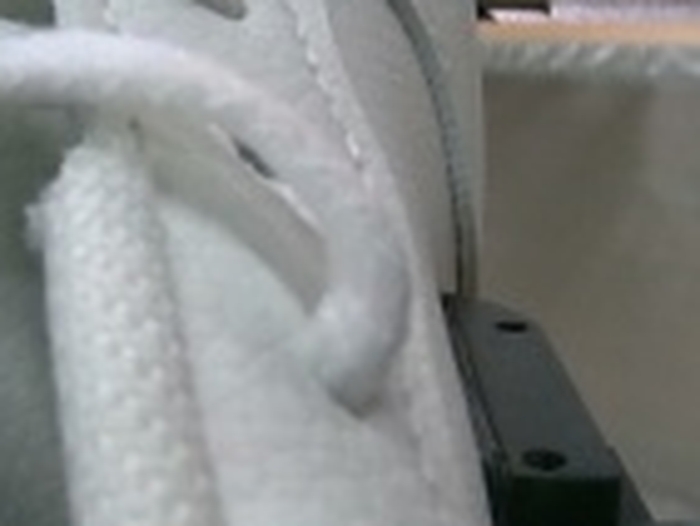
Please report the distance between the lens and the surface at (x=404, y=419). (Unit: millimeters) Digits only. 72
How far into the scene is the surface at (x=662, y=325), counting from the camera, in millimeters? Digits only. 392
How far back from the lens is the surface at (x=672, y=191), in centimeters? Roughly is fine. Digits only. 45
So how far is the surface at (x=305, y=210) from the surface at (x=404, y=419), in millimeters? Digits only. 16
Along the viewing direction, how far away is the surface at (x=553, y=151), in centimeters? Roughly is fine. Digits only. 50
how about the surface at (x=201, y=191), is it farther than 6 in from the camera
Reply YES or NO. NO
